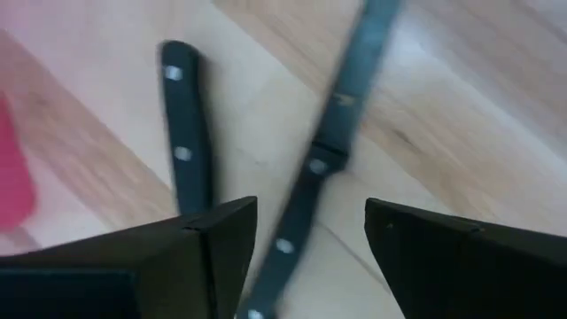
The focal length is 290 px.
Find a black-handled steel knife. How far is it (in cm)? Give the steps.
Location: (325, 159)
Opposite edges: (307, 154), (342, 169)
Apparent size = √((342 - 307)² + (169 - 154)²) = 38 px
Real size ≈ 1.7 cm
Depth = focal length × real size / apparent size = 290 × 1.7 / 38 = 13.0 cm
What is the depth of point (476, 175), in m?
0.119
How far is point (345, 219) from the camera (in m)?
0.133
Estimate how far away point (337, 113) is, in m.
0.125
